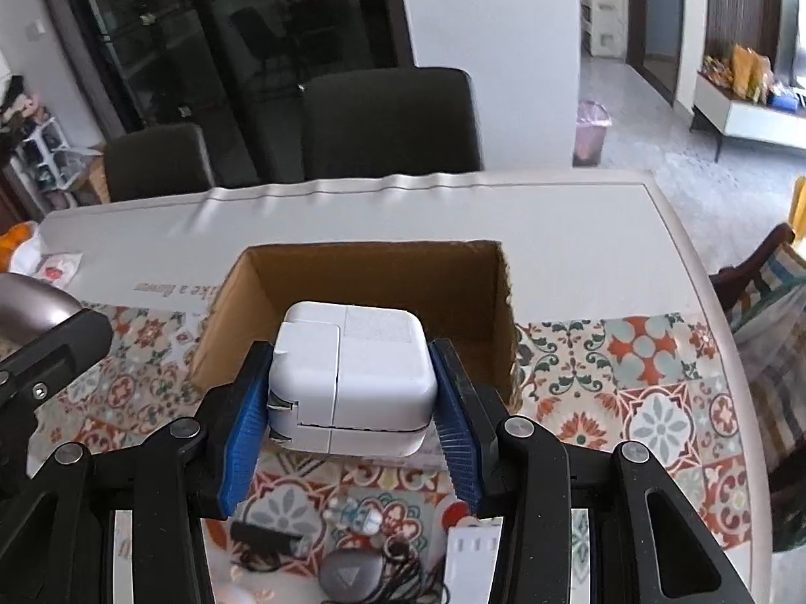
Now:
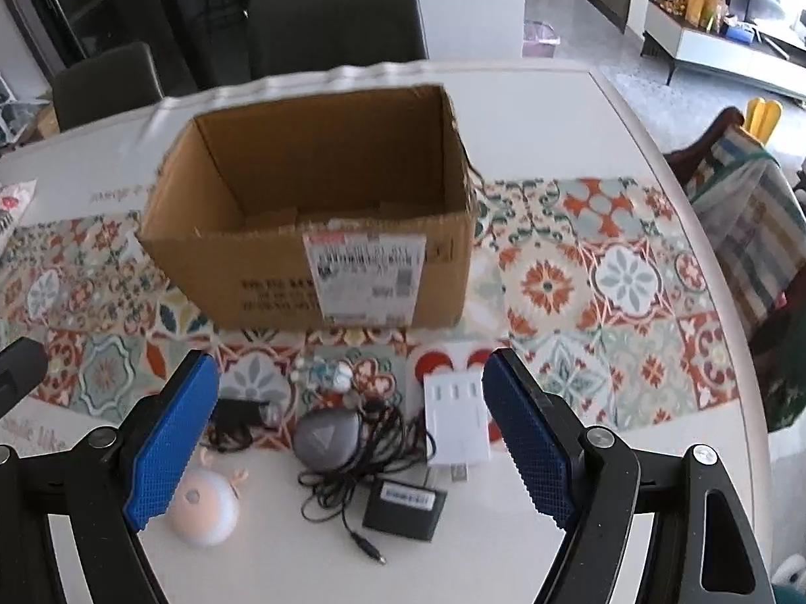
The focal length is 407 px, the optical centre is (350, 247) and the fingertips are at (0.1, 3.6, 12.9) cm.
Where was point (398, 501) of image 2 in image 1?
out of view
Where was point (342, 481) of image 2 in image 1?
out of view
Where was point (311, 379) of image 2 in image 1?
[342, 521]
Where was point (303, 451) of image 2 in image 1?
[328, 585]
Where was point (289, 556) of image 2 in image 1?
out of view
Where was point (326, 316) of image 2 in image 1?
[363, 458]
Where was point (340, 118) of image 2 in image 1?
[393, 264]
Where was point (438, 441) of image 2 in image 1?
[453, 591]
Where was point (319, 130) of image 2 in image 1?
[370, 278]
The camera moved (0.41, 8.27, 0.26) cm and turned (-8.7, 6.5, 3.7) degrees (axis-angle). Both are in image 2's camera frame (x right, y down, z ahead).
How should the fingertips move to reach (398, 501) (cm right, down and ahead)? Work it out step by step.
Match in image 1: out of view, so can't triangulate
Depth: about 24.3 cm
Right of the camera: about 3.4 cm
Down from the camera: about 17.8 cm
Offset = (right, down, depth) - fingertips = (3.4, 17.8, 24.3) - (0.1, 3.6, 12.9) = (3.3, 14.2, 11.4) cm
Between the fingers? no
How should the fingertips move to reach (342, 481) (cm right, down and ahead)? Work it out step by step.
Match in image 1: out of view, so can't triangulate
Depth: about 26.9 cm
Right of the camera: about -0.6 cm
Down from the camera: about 17.5 cm
Offset = (right, down, depth) - fingertips = (-0.6, 17.5, 26.9) - (0.1, 3.6, 12.9) = (-0.7, 13.9, 14.0) cm
Between the fingers? no
